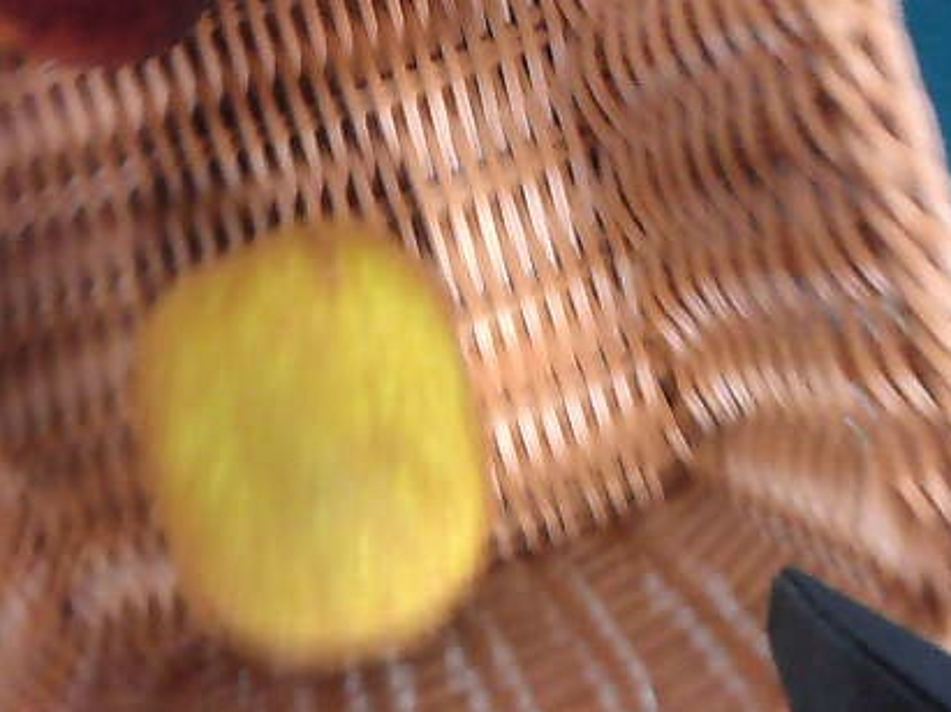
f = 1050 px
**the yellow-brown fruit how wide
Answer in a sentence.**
It measures about 5.7 centimetres.

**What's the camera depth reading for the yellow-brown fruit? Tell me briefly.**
Somewhere near 16.8 centimetres.

